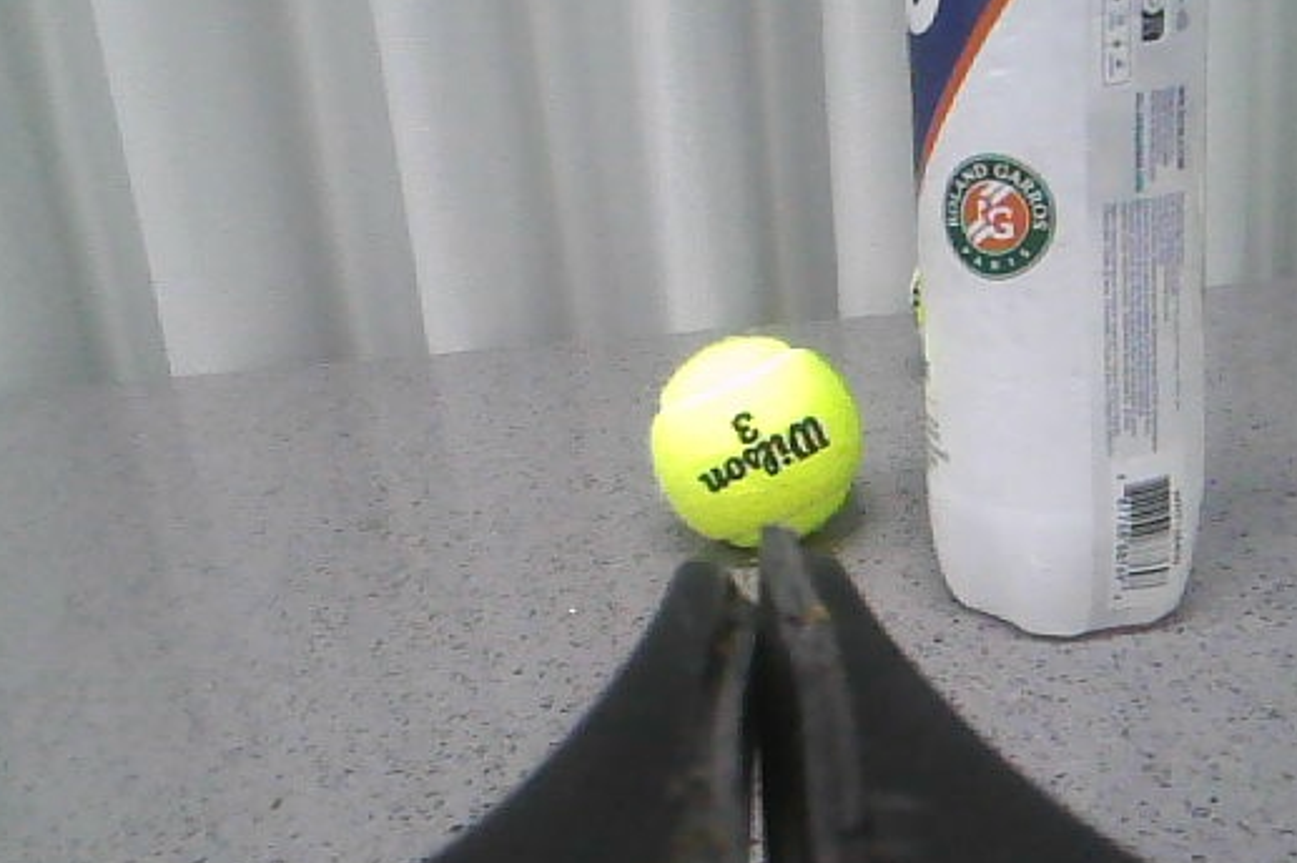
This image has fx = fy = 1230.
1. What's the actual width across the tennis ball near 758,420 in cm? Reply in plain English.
Close to 6.6cm.
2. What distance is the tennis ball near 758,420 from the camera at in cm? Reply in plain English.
Depth: 37.0cm.
